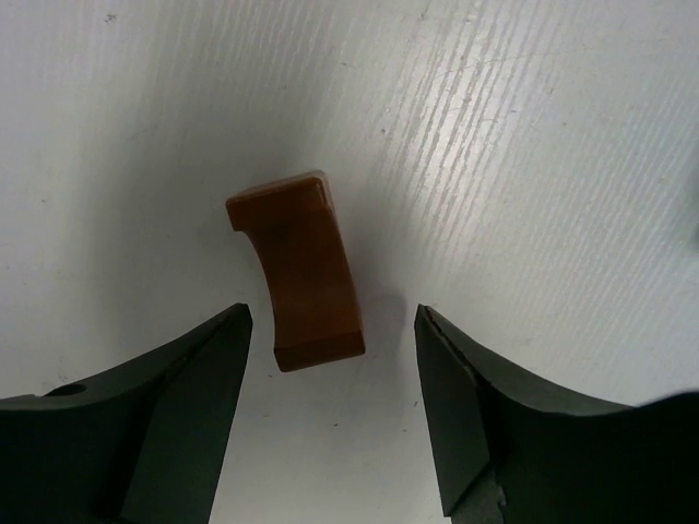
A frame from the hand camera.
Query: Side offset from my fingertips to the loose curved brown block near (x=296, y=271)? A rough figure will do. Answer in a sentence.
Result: Lining my fingers up with the loose curved brown block near (x=296, y=271) takes a sideways move of 0.01 metres to the left.
